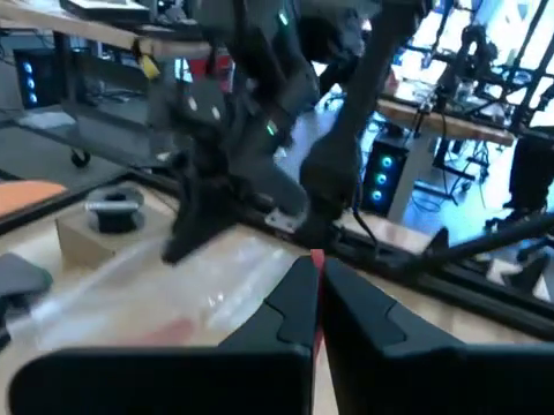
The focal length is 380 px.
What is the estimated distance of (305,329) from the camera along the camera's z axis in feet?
0.207

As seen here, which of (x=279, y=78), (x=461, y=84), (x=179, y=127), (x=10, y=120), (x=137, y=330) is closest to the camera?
(x=179, y=127)

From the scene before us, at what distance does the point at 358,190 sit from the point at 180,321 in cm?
29.3

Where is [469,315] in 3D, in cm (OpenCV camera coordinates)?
(26.4, 14.8, 50.3)

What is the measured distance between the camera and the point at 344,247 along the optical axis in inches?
22.41

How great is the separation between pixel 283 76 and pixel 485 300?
0.425 metres

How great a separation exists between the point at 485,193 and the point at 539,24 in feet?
4.324

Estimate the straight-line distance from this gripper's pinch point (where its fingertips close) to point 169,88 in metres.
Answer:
0.205

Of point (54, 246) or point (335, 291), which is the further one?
point (54, 246)

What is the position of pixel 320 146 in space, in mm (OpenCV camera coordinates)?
(59, -82, 507)

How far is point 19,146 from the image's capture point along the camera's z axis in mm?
2624

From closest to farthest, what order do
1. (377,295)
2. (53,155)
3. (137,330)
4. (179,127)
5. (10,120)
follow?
(377,295) < (179,127) < (137,330) < (10,120) < (53,155)

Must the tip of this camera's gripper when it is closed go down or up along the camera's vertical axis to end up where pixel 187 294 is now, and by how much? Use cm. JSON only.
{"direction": "down", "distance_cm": 8.7}

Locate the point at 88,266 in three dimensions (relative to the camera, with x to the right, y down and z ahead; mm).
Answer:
(-237, 75, 472)

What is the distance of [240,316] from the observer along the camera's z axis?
41.9cm

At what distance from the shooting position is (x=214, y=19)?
0.850 feet

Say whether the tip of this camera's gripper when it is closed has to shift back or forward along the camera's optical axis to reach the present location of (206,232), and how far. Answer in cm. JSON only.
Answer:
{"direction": "forward", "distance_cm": 19.9}

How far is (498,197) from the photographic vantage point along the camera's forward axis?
9.411 ft

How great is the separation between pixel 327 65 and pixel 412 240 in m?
0.382

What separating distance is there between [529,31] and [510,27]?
0.103m

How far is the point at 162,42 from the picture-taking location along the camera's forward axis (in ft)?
3.691

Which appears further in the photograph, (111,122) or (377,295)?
(111,122)

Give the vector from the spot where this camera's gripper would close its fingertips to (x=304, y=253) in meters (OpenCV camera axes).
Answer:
(0.029, 0.050, 0.467)

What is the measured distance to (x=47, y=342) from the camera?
1.229 feet

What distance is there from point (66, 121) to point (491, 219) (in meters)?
2.821

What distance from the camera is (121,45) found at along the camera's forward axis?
1135mm

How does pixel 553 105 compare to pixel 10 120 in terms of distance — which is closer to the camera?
pixel 10 120
